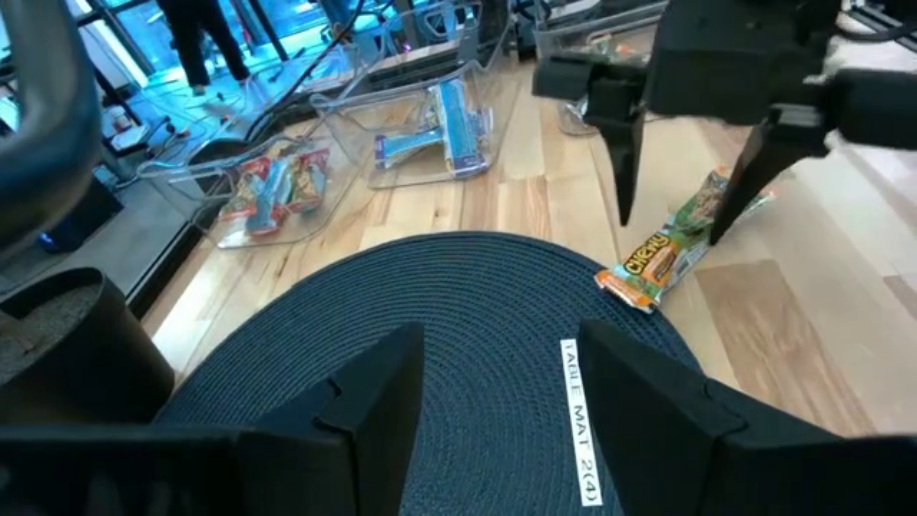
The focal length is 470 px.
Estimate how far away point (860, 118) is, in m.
0.203
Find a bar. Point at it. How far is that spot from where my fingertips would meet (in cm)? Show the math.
Where the fingertips would meet: pixel (504, 344), depth ≈ 11.0 cm
Bar: pixel (685, 235), depth ≈ 29.3 cm
Ahead = object depth - fingertip depth = 29.3 - 11.0 = 18.3 cm
Right of the fingertips ≈ 13.2 cm
Down from the fingertips ≈ -3.6 cm
Distance = √(ahead² + right² + down²) = √(18.3² + 13.2² + (-3.6)²) = 22.8 cm
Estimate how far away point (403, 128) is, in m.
0.497
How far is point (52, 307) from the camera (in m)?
0.335
